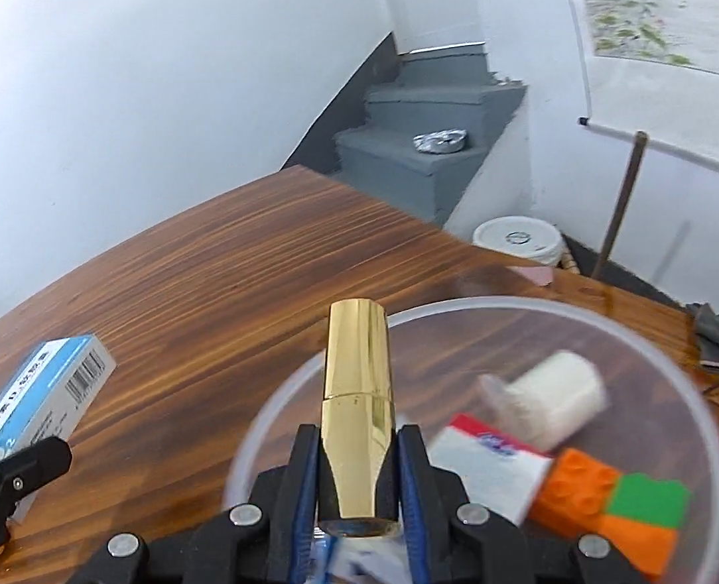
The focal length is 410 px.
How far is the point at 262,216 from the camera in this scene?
595 mm

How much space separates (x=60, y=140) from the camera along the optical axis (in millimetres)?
1450

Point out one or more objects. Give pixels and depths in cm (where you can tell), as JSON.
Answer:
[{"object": "white packet", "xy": [497, 472], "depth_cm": 13.8}, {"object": "clear plastic bowl", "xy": [657, 411]}, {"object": "white roll", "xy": [554, 399], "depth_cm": 16.2}, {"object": "orange-and-green brick block", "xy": [613, 502], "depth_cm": 11.7}, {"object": "gold tube", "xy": [358, 406], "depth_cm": 11.4}]

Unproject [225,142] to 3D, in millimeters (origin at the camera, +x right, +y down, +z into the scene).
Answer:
(-640, -733, 1806)

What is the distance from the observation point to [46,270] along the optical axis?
164.1cm

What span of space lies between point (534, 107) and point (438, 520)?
4.769 feet

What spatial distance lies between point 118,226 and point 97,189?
0.22 metres

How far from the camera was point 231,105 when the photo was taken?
5.709 feet

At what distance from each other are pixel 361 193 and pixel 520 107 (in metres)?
1.02

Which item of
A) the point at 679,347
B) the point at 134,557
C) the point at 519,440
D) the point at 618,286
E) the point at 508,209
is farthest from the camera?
the point at 508,209

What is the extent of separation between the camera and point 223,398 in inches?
10.71

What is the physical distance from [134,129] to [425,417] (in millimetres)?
1952

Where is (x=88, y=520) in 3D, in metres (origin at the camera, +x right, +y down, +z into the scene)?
(-0.183, 0.147, 0.195)

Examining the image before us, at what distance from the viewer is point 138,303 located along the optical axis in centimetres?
45.4

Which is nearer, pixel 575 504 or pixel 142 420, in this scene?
pixel 575 504

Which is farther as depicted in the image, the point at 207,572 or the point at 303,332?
the point at 303,332

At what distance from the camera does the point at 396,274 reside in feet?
1.18

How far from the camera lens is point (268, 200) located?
660 millimetres
